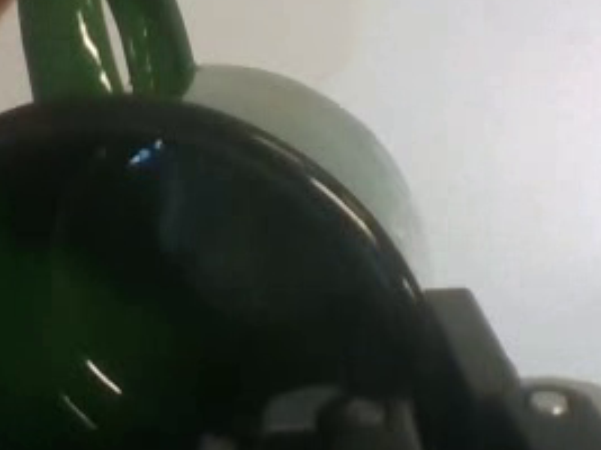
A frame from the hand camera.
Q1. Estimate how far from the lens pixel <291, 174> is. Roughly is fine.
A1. 18 cm, roughly.

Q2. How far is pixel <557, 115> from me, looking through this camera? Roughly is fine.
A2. Somewhere near 37 cm.

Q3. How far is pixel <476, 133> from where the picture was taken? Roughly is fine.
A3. I'd estimate 37 cm.

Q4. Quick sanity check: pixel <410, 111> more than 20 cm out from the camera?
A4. Yes

